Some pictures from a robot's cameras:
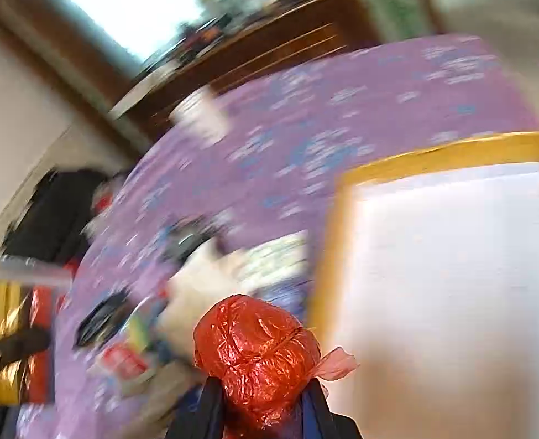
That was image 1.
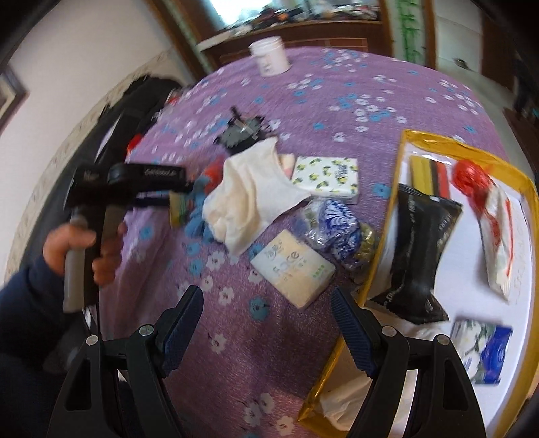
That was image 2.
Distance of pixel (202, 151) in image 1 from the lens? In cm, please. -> It's 70.8 cm away.
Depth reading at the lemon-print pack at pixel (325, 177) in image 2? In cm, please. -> Estimated at 20.8 cm.
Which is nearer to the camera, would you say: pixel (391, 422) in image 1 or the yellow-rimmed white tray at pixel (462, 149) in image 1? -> Looks like pixel (391, 422) in image 1.
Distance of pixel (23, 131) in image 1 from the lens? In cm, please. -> About 155.6 cm.
